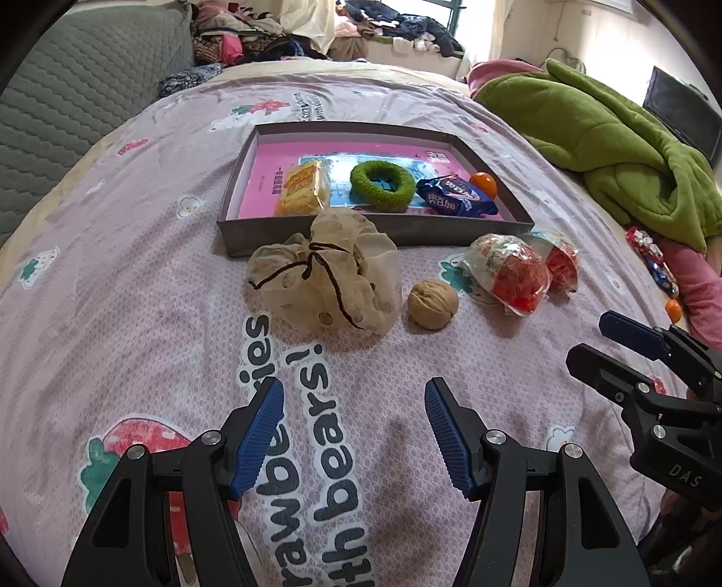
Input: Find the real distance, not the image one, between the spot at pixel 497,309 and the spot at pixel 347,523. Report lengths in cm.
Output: About 17.5 cm.
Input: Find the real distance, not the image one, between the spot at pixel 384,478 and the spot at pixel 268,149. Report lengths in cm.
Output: About 37.6 cm.
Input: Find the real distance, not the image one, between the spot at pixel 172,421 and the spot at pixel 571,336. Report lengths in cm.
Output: About 30.4 cm.
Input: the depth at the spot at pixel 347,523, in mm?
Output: Estimated at 106 mm.
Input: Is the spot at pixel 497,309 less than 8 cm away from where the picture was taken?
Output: Nope
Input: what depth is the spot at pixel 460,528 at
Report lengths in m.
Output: Roughly 0.105 m.
